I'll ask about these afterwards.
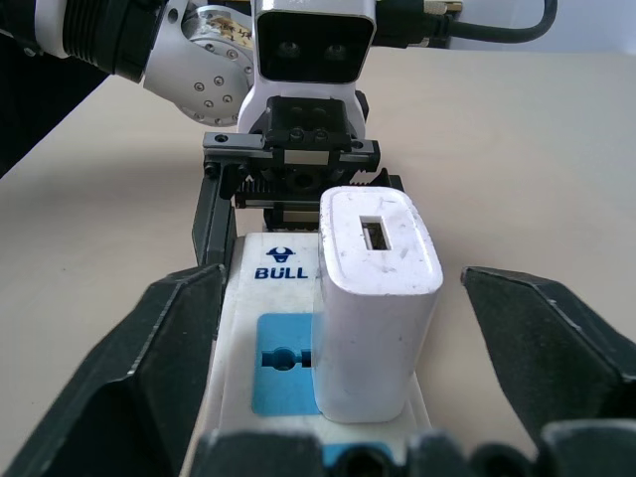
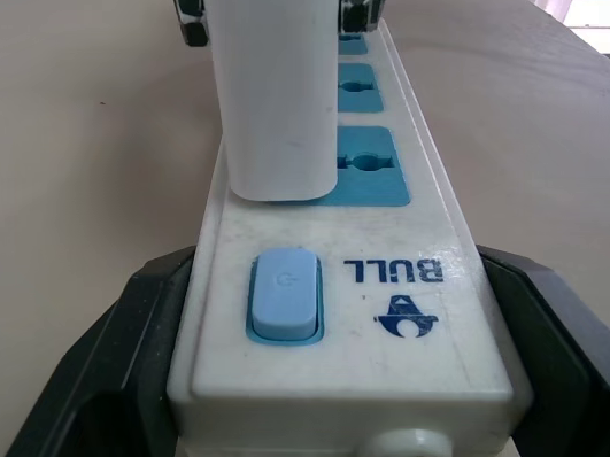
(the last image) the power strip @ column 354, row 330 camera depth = 77 mm
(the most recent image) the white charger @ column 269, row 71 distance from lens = 75 mm
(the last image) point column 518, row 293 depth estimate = 79 mm
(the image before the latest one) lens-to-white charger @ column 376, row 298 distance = 81 mm
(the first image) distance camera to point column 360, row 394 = 95 mm
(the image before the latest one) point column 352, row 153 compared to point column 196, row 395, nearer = point column 196, row 395
